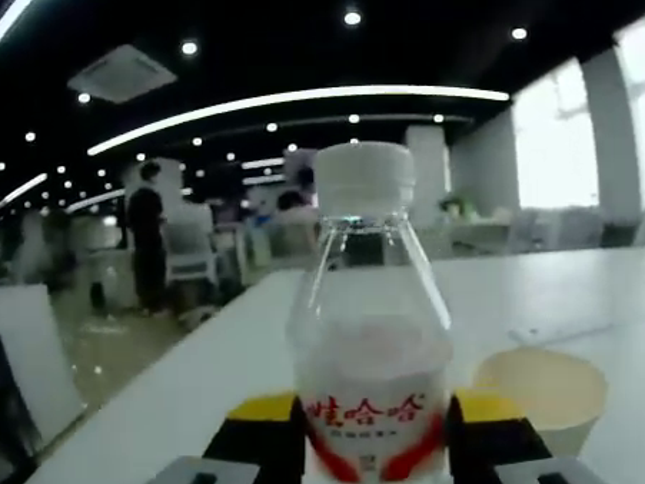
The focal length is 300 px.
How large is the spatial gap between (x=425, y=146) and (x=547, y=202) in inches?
107.97

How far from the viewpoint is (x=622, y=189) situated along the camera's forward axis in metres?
1.73

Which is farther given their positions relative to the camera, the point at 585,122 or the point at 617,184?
the point at 585,122

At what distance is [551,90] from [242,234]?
13.654ft

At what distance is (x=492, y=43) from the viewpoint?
264.9 cm

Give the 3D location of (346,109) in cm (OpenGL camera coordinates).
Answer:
(34.6, 225.7, -483.9)

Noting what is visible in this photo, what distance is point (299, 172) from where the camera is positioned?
123.01 inches

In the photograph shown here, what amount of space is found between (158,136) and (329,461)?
5.70 m

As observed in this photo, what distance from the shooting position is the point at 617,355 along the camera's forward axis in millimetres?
186

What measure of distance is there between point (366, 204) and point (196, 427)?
232 mm

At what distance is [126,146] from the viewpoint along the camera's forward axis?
4391 millimetres

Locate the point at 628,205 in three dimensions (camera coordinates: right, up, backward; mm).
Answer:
(2693, 410, -1665)

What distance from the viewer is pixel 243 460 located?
0.07 metres

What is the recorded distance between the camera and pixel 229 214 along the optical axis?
10.557ft

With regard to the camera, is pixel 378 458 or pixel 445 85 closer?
pixel 378 458

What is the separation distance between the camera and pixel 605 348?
0.21 meters

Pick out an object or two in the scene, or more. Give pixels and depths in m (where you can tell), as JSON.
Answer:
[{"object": "water bottle", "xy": [368, 344]}, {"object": "paper cup", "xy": [544, 395], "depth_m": 0.096}]
